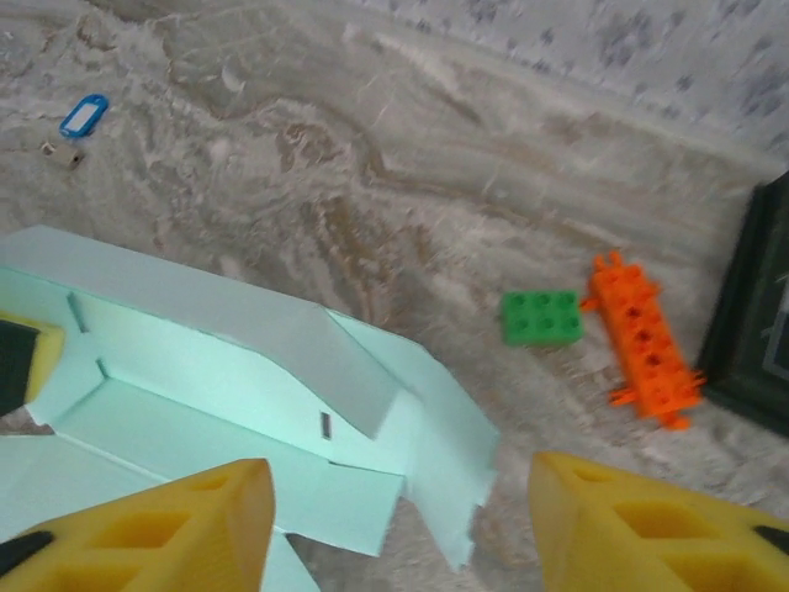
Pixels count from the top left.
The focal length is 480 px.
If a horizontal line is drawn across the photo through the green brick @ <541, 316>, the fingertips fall below it.
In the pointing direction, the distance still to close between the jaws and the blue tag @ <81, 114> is 350 mm.
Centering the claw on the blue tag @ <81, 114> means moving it 258 mm to the left and 41 mm up.
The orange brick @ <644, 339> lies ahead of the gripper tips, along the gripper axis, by 195 mm.
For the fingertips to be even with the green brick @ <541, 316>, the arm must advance 204 mm.
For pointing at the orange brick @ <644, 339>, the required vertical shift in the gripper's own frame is down.
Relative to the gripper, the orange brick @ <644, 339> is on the right.
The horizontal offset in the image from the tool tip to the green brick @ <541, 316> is 93 mm to the right.
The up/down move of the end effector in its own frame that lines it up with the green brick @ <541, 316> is 71 mm down.
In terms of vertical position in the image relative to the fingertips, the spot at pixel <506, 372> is further up.
